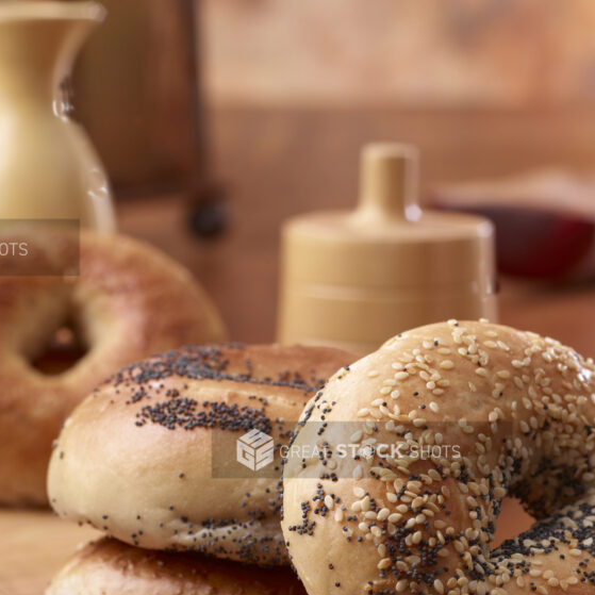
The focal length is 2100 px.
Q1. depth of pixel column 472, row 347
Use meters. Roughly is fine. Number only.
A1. 0.52

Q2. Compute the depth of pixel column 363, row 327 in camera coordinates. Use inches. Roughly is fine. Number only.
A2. 27

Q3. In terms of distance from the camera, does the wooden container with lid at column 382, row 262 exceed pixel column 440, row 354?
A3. Yes

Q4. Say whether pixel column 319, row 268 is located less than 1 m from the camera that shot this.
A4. Yes

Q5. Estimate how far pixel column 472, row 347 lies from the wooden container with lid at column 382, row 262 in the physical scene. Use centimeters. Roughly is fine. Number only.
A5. 18

